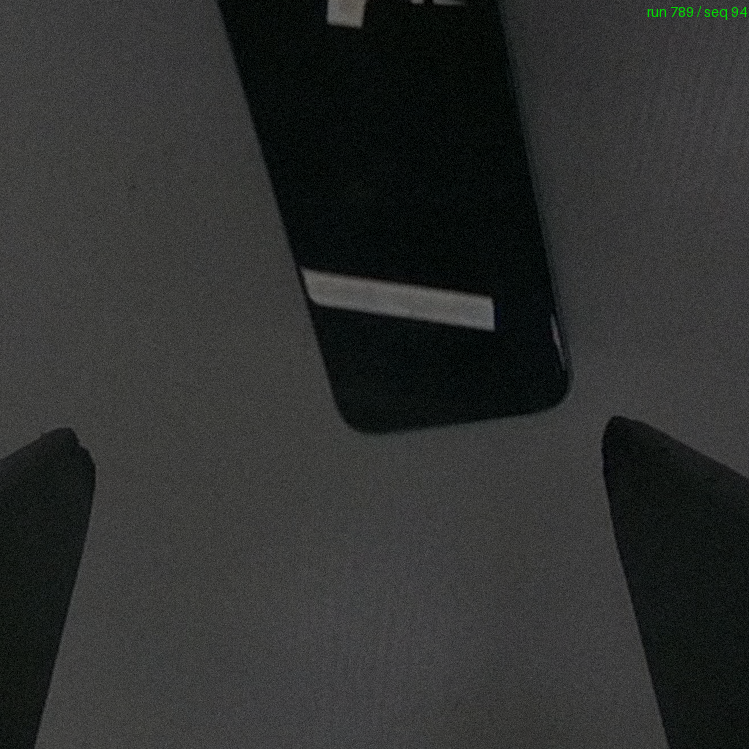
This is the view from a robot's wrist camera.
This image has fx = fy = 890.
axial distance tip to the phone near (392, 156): 103 mm
